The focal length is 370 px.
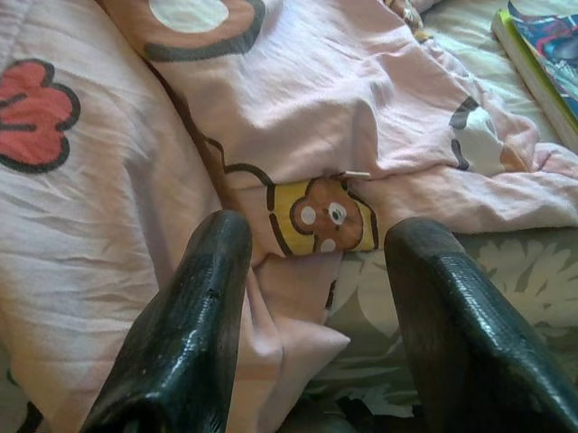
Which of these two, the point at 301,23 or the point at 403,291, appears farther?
the point at 301,23

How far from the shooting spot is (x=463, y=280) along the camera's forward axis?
66mm

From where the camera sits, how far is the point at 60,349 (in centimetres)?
15.2

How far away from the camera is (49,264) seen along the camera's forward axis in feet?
0.503

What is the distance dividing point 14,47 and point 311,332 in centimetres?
21.5

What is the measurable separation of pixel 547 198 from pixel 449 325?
20.8 centimetres

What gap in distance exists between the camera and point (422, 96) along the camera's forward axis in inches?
10.62

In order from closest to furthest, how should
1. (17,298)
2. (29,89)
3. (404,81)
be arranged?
(17,298) → (29,89) → (404,81)

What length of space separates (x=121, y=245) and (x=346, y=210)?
12.4cm

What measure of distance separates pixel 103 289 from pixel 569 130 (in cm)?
33.8

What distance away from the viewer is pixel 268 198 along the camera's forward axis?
0.204 m

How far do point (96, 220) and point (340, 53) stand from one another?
20.5cm

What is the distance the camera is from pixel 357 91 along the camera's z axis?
229 mm

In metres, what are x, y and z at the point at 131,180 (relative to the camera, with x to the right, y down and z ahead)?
(-0.075, -0.018, 0.179)

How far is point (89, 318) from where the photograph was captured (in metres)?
0.160

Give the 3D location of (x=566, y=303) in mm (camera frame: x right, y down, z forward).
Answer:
(182, 56, 235)

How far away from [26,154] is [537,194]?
0.904ft

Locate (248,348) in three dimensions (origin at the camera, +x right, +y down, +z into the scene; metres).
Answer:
(-0.020, 0.070, 0.195)

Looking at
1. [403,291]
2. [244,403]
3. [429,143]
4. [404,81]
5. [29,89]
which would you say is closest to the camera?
[403,291]

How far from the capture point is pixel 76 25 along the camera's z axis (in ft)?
0.637

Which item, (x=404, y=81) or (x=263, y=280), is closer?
(x=263, y=280)

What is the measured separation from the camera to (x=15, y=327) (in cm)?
14.6
